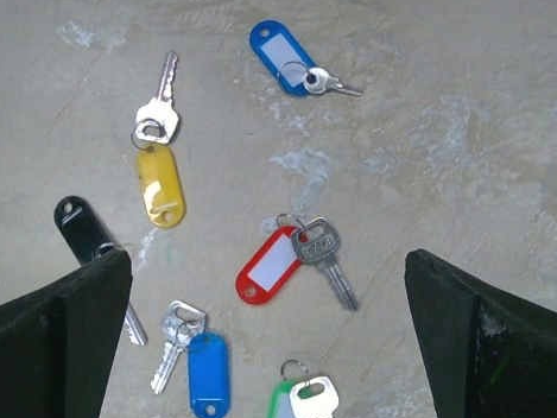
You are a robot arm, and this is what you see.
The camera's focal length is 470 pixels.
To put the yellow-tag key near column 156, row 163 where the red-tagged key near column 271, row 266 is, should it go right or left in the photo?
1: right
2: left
1: right
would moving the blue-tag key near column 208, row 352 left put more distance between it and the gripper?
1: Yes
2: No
1: Yes
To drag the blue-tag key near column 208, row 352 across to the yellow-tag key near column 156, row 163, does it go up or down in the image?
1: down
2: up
2: up
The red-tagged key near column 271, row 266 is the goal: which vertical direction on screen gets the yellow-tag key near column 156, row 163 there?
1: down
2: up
1: down
